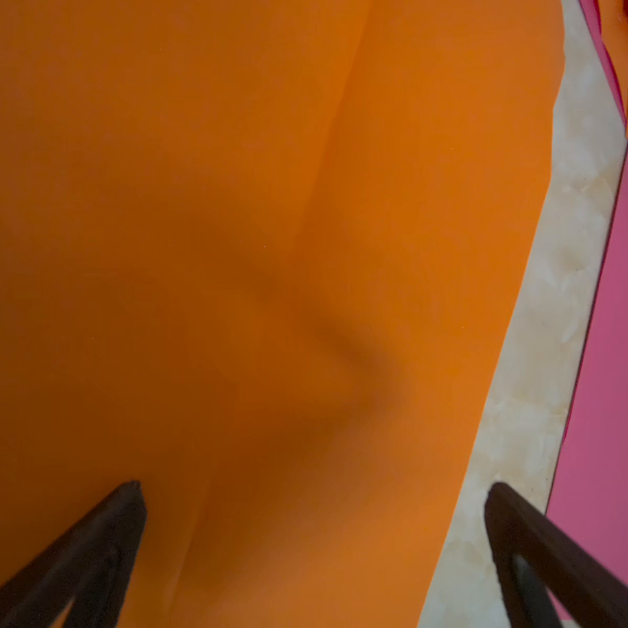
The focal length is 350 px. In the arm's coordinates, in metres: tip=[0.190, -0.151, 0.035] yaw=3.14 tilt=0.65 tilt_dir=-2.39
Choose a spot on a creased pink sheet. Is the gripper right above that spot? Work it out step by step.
Creased pink sheet: at (624, 467)
Where the gripper would land: (285, 473)
Gap right in the image ≈ 0.241 m
Gap up in the image ≈ -0.056 m
Image right, in the arm's axes = (cos(yaw), sin(yaw)) = (cos(3.14), sin(3.14)) = (-1.000, 0.002)
Image up, in the arm's axes = (-sin(yaw), cos(yaw)) = (-0.002, -1.000)
Move = gap right * image right + gap up * image up = 0.241 * (-1.000, 0.002) + (-0.056) * (-0.002, -1.000) = (-0.241, 0.056) m
Target = tip + move = (0.190, -0.151) + (-0.241, 0.056) = (-0.051, -0.095) m
Length of the move = sqrt((-0.241)^2 + 0.056^2) = 0.247 m
Lined up (within 0.02 m)? 0.247 >= 0.02, so no
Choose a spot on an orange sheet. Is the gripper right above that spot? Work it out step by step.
Orange sheet: at (174, 236)
Where the gripper would land: (285, 473)
Gap right in the image ≈ -0.032 m
Gap up in the image ≈ 0.068 m
Image right, in the arm's axes = (cos(yaw), sin(yaw)) = (cos(3.14), sin(3.14)) = (-1.000, 0.002)
Image up, in the arm's axes = (-sin(yaw), cos(yaw)) = (-0.002, -1.000)
Move = gap right * image right + gap up * image up = -0.032 * (-1.000, 0.002) + 0.068 * (-0.002, -1.000) = (0.032, -0.068) m
Target = tip + move = (0.190, -0.151) + (0.032, -0.068) = (0.222, -0.219) m
Length of the move = sqrt(0.032^2 + (-0.068)^2) = 0.075 m
Lined up (within 0.02 m)? 0.075 >= 0.02, so no
